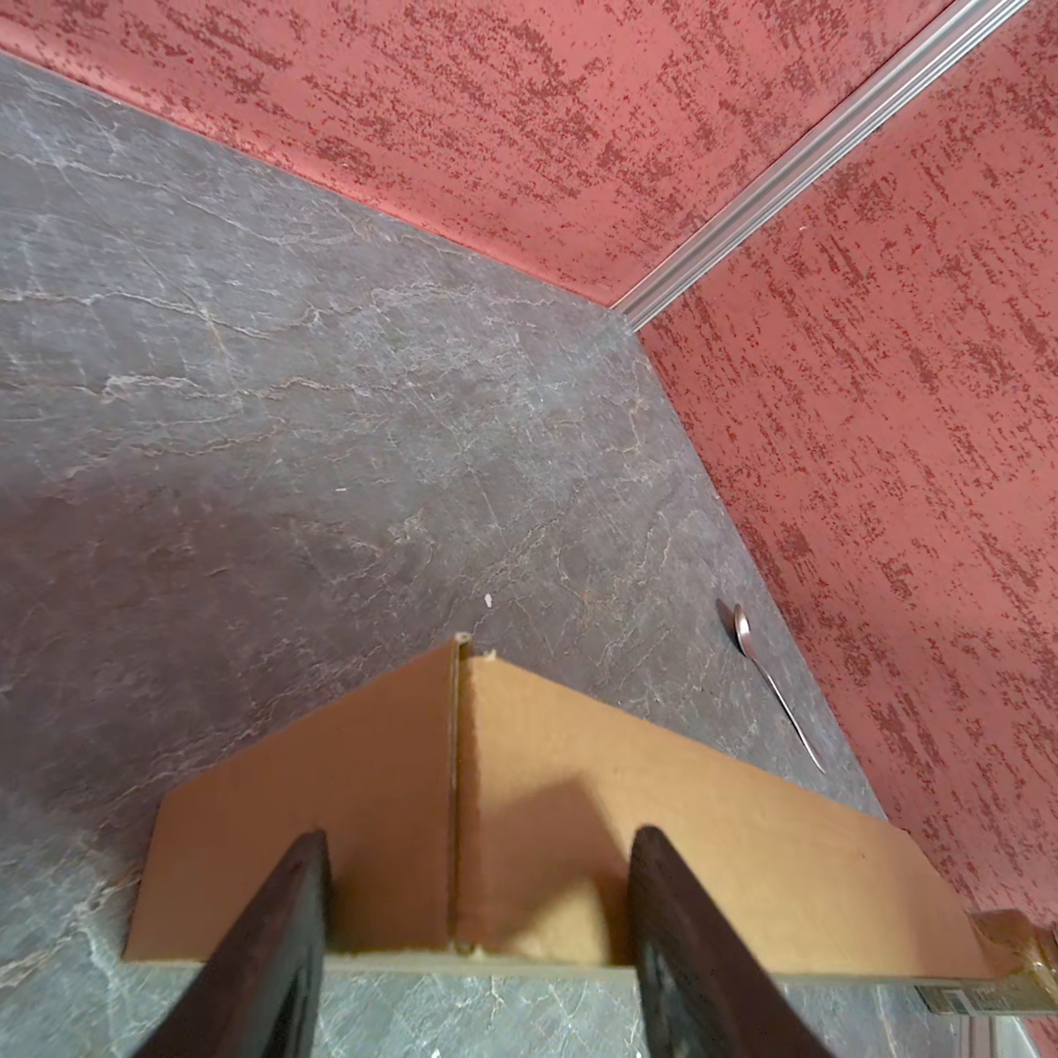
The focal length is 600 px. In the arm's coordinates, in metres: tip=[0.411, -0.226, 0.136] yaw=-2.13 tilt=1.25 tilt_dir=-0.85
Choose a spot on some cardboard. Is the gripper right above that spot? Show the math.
Cardboard: pixel (481, 787)
Where the gripper would land: (473, 869)
Offset right in the picture ≈ -0.009 m
Offset up in the picture ≈ 0.006 m
Picture right, in the arm's axes = (cos(yaw), sin(yaw)) = (cos(-2.13), sin(-2.13)) = (-0.531, -0.848)
Picture up, in the arm's axes = (-sin(yaw), cos(yaw)) = (0.848, -0.531)
Move = offset right · picture right + offset up · picture up = -0.009 · (-0.531, -0.848) + 0.006 · (0.848, -0.531) = (0.010, 0.004) m
New position = tip + move = (0.411, -0.226) + (0.010, 0.004) = (0.421, -0.222) m
Distance to move = √(0.010² + 0.004²) = 0.011 m
Lined up (within 0.02 m)? 0.011 < 0.02, so yes
